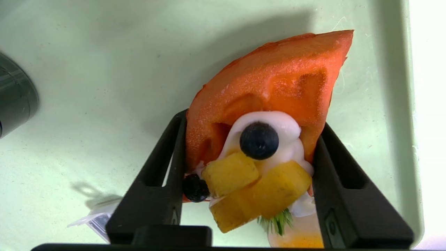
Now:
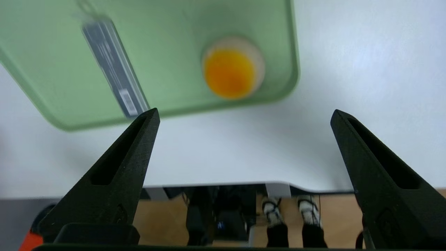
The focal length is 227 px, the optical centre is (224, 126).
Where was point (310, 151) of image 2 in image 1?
out of view
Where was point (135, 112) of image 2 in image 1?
out of view
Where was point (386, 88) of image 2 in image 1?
out of view
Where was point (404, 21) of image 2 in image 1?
out of view
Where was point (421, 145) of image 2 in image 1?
out of view
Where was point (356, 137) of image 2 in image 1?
on the gripper
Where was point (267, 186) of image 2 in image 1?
out of view
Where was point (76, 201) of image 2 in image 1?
on the gripper
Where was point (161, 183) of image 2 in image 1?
out of view
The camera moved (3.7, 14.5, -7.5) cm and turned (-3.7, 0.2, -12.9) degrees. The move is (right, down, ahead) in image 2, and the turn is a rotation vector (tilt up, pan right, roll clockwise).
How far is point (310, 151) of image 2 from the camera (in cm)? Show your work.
Same point in image 1: out of view, so can't triangulate
Depth by eye ≈ 30.3 cm
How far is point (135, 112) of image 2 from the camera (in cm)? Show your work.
Same point in image 1: out of view, so can't triangulate
Depth by eye ≈ 30.2 cm
